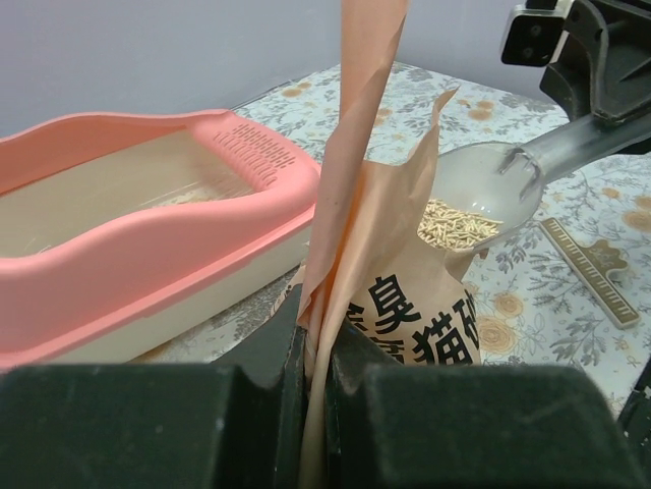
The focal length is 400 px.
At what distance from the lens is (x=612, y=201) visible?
49.0 cm

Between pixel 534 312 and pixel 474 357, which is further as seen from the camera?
pixel 534 312

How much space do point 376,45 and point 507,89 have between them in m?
0.817

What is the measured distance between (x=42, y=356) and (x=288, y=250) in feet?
0.716

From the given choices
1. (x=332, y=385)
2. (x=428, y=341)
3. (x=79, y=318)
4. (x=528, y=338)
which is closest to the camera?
(x=332, y=385)

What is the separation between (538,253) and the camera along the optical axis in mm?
437

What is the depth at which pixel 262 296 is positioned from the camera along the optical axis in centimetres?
42.1

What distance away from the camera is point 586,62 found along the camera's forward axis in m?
0.289

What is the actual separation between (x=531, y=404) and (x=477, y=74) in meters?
0.900

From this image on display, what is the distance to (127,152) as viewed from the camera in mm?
505

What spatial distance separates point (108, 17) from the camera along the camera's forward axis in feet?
1.903

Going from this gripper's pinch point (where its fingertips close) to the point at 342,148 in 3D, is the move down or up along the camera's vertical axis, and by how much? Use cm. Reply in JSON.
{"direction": "up", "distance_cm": 4.0}

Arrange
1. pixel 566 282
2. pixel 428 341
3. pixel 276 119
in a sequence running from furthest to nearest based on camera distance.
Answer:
pixel 276 119, pixel 566 282, pixel 428 341

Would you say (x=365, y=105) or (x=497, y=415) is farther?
(x=365, y=105)

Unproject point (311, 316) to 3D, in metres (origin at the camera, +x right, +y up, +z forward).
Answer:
(-0.001, -0.016, 0.096)

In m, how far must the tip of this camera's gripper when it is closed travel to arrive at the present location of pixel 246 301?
0.282

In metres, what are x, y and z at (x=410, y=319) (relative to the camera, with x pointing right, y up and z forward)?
(0.039, -0.029, 0.165)

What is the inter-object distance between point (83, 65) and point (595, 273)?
2.359 feet

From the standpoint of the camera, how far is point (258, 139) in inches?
18.80

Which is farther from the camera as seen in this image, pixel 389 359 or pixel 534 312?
pixel 534 312

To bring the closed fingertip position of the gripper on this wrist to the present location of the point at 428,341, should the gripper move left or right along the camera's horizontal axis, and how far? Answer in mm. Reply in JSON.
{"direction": "right", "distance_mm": 48}

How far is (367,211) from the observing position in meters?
0.094

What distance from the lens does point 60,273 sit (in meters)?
0.278

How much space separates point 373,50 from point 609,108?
20.7 cm

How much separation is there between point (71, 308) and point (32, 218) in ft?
0.819

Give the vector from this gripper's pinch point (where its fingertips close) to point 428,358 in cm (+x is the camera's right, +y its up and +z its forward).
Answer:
(4.8, -2.8, 1.9)

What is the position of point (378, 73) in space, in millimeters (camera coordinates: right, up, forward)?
(13, 37, 84)
